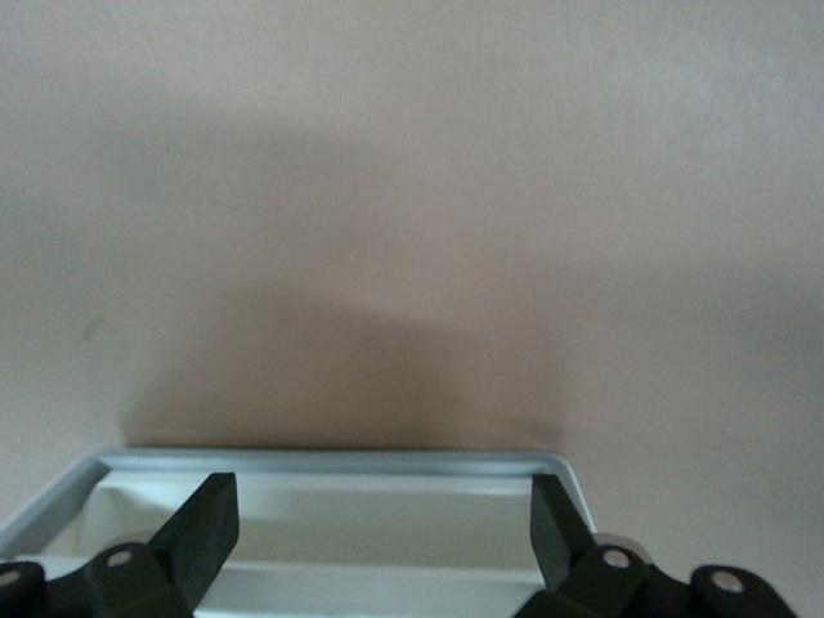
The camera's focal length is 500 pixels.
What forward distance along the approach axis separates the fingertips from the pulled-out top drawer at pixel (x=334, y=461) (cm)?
11.4 cm or so.
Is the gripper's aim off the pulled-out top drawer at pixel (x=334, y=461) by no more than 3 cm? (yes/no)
no
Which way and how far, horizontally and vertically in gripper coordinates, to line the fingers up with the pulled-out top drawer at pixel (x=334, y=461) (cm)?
Move the gripper 3.6 cm to the left and 3.1 cm down.
